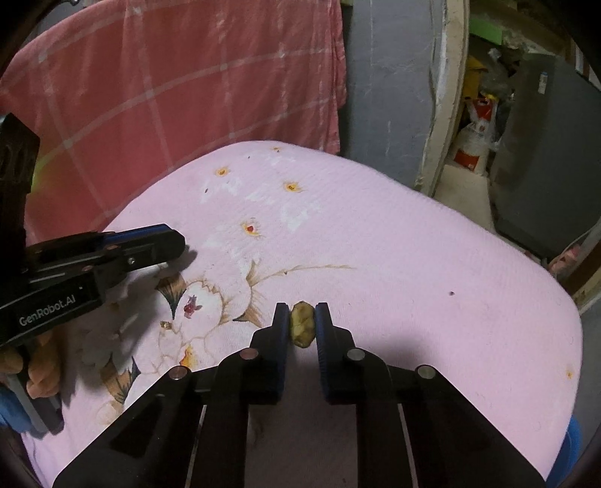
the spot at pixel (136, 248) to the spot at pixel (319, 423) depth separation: 1 in
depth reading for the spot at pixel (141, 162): 8 in
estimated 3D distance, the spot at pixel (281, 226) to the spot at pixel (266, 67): 11 in
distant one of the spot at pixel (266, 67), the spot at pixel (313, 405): the spot at pixel (266, 67)
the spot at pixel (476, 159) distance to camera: 39 in
